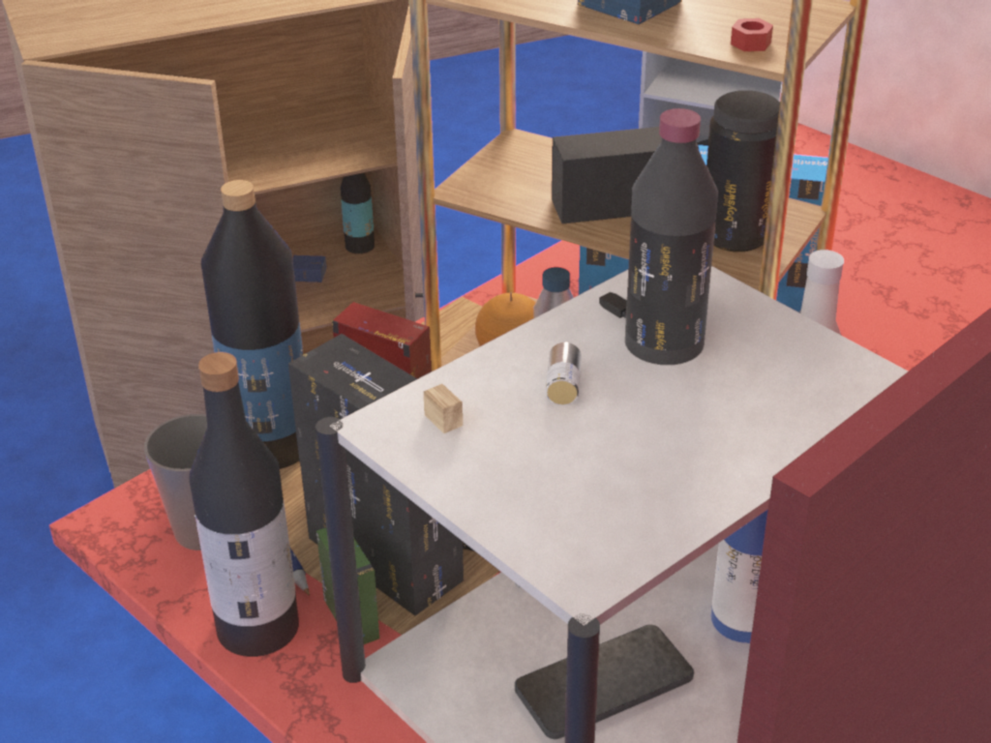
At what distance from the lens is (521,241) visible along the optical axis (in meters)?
3.601

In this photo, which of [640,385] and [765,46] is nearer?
[640,385]

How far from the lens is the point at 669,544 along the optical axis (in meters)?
1.035

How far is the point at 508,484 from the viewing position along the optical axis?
1087mm

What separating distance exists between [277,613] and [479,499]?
324mm

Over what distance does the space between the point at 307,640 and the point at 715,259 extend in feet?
1.736

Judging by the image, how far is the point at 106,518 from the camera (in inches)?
58.33

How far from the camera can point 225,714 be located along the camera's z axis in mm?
2434

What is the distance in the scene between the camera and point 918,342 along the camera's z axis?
1.706 m

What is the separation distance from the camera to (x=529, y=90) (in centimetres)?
425.6

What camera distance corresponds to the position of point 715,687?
128.4cm

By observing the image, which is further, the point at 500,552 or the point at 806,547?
the point at 500,552

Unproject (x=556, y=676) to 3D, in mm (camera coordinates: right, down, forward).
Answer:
(53, 265, 1285)

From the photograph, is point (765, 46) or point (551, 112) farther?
point (551, 112)

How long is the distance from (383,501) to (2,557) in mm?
1654

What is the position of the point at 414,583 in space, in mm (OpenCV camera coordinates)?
(-73, 193, 1344)

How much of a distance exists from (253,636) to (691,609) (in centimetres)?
39.8
